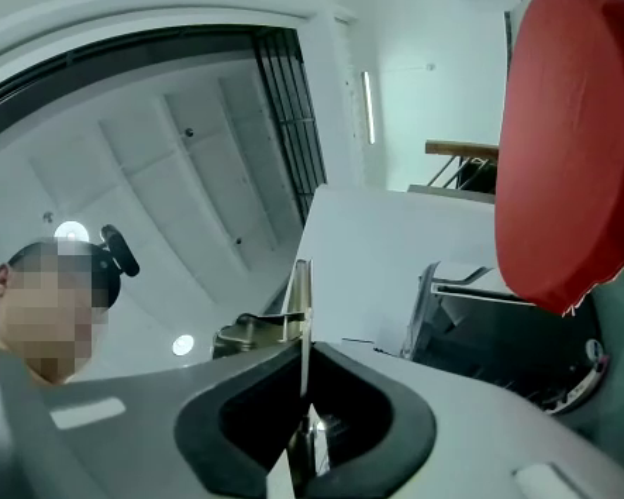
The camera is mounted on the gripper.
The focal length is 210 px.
* **the surface at (x=399, y=234) distance from lens:** 153 cm
* **the surface at (x=197, y=123) to the surface at (x=426, y=309) dist:** 461 cm
* **the surface at (x=399, y=164) to the surface at (x=389, y=154) dist:** 26 cm
* **camera-to-surface at (x=275, y=233) distance:** 586 cm
* **lens-to-surface at (x=389, y=154) distance:** 356 cm
* **distance camera to the surface at (x=344, y=145):** 289 cm
* **the surface at (x=399, y=164) vs the surface at (x=426, y=309) farther:** The surface at (x=399, y=164)
